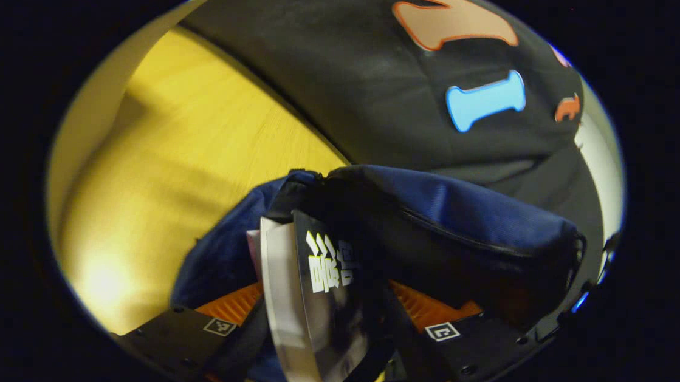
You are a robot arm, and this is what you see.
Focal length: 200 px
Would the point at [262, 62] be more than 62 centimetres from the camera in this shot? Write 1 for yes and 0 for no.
0
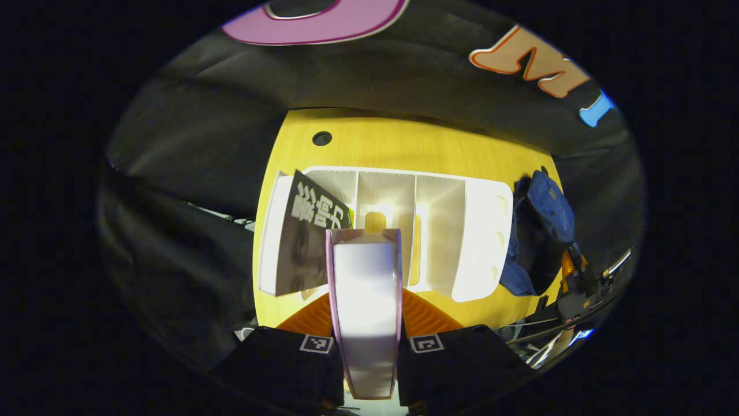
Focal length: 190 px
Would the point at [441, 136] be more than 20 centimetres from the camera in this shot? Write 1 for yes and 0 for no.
1
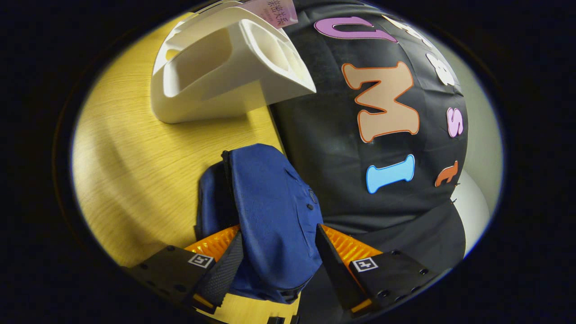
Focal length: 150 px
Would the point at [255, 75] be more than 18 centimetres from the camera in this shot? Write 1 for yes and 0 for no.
0
